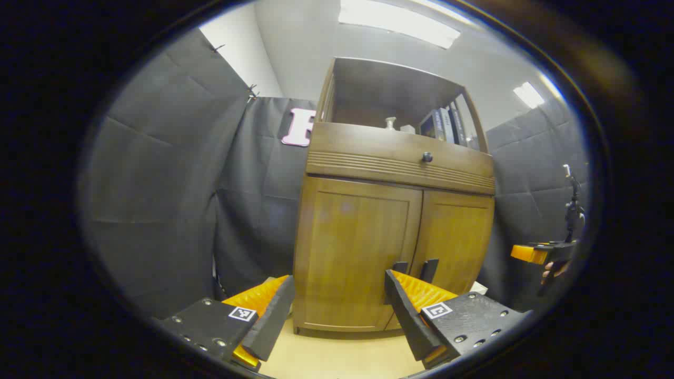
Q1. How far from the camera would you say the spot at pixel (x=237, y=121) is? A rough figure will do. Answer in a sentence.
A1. From where the picture was taken, the spot at pixel (x=237, y=121) is about 100 cm away.

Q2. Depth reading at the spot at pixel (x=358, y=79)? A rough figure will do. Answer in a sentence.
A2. The spot at pixel (x=358, y=79) appears at a camera distance of 63 cm.

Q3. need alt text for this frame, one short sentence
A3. A two-fingered gripper with orange pads faces a wooden cabinet in a space lined with dark curtains.

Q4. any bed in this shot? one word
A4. No

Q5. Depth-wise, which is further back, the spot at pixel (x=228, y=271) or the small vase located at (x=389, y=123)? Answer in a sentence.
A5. Out of the spot at pixel (x=228, y=271) and the small vase located at (x=389, y=123), the one further from the camera is the spot at pixel (x=228, y=271).

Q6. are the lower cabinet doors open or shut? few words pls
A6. both shut

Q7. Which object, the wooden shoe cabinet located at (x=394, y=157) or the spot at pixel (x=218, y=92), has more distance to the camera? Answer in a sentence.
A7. Between the spot at pixel (x=218, y=92) and the wooden shoe cabinet located at (x=394, y=157), the one that lies farther from the camera is the spot at pixel (x=218, y=92).

